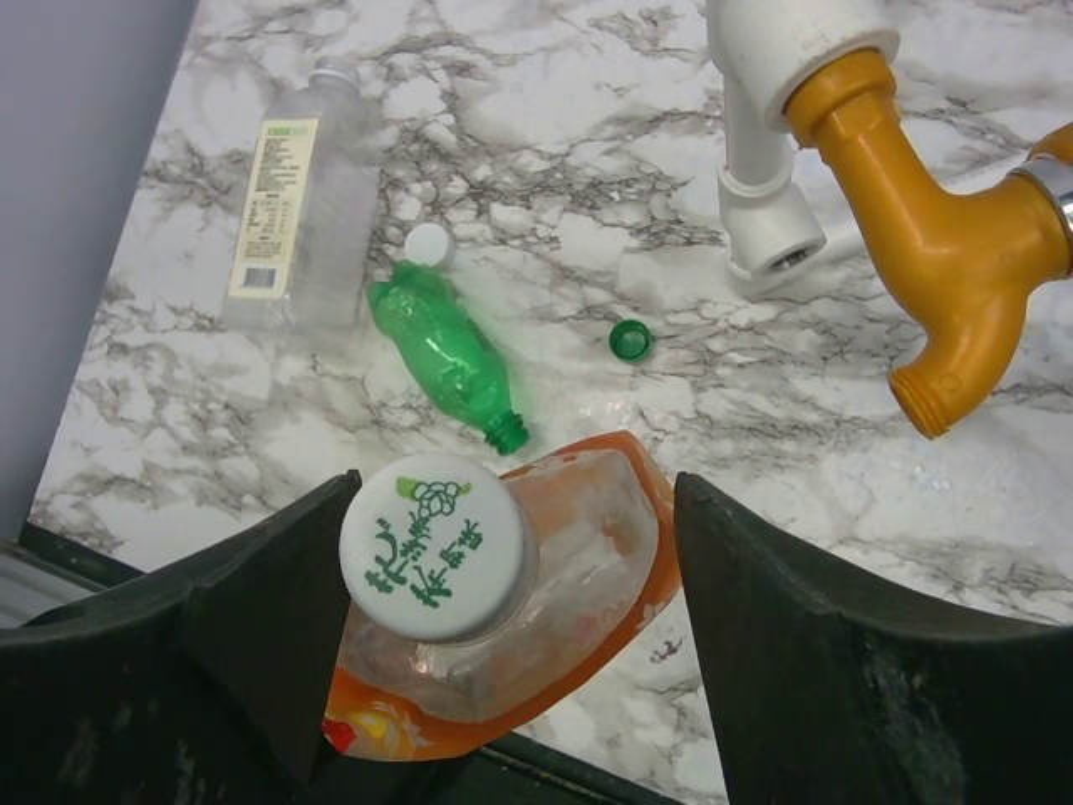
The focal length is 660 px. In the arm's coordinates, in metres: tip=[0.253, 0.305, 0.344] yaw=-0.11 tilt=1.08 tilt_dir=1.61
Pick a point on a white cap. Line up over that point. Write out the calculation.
White cap: pixel (438, 552)
Where the gripper would land: (515, 493)
Offset right in the image ≈ 0.003 m
Offset up in the image ≈ -0.013 m
Image right, in the arm's axes = (cos(yaw), sin(yaw)) = (cos(-0.11), sin(-0.11)) = (0.994, -0.110)
Image up, in the arm's axes = (-sin(yaw), cos(yaw)) = (0.110, 0.994)
Move = offset right × image right + offset up × image up = 0.003 × (0.994, -0.110) + (-0.013) × (0.110, 0.994) = (0.002, -0.013) m
New position = tip + move = (0.253, 0.305) + (0.002, -0.013) = (0.255, 0.292) m
Length of the move = √(0.002² + (-0.013)²) = 0.013 m
Lined up before the move (within 0.02 m)? 0.013 < 0.02, so yes
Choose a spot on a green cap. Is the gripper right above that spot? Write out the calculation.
Green cap: pixel (631, 339)
Where the gripper would land: (515, 493)
Offset right in the image ≈ -0.014 m (as if seen from straight overhead; perspective puts the point's pixel right of the landing spot)
Offset up in the image ≈ 0.127 m
Image right, in the arm's axes = (cos(yaw), sin(yaw)) = (cos(-0.11), sin(-0.11)) = (0.994, -0.110)
Image up, in the arm's axes = (-sin(yaw), cos(yaw)) = (0.110, 0.994)
Move = offset right × image right + offset up × image up = -0.014 × (0.994, -0.110) + 0.127 × (0.110, 0.994) = (0.000, 0.128) m
New position = tip + move = (0.253, 0.305) + (0.000, 0.128) = (0.253, 0.433) m
Length of the move = √(0.000² + 0.128²) = 0.128 m
Lined up (within 0.02 m)? 0.128 ≥ 0.02, so no
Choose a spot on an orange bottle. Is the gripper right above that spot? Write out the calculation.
Orange bottle: pixel (497, 587)
Where the gripper would land: (515, 493)
Offset right in the image ≈ 0.012 m (as if seen from straight overhead; perspective puts the point's pixel left of the landing spot)
Offset up in the image ≈ -0.018 m
Image right, in the arm's axes = (cos(yaw), sin(yaw)) = (cos(-0.11), sin(-0.11)) = (0.994, -0.110)
Image up, in the arm's axes = (-sin(yaw), cos(yaw)) = (0.110, 0.994)
Move = offset right × image right + offset up × image up = 0.012 × (0.994, -0.110) + (-0.018) × (0.110, 0.994) = (0.010, -0.019) m
New position = tip + move = (0.253, 0.305) + (0.010, -0.019) = (0.263, 0.286) m
Length of the move = √(0.010² + (-0.019)²) = 0.021 m
Lined up (within 0.02 m)? 0.021 ≥ 0.02, so no
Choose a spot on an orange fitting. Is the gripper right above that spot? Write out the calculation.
Orange fitting: pixel (963, 260)
Where the gripper would land: (515, 493)
Offset right in the image ≈ 0.105 m
Offset up in the image ≈ 0.053 m
Image right, in the arm's axes = (cos(yaw), sin(yaw)) = (cos(-0.11), sin(-0.11)) = (0.994, -0.110)
Image up, in the arm's axes = (-sin(yaw), cos(yaw)) = (0.110, 0.994)
Move = offset right × image right + offset up × image up = 0.105 × (0.994, -0.110) + 0.053 × (0.110, 0.994) = (0.110, 0.041) m
New position = tip + move = (0.253, 0.305) + (0.110, 0.041) = (0.363, 0.346) m
Length of the move = √(0.110² + 0.041²) = 0.117 m
Lined up (within 0.02 m)? 0.117 ≥ 0.02, so no
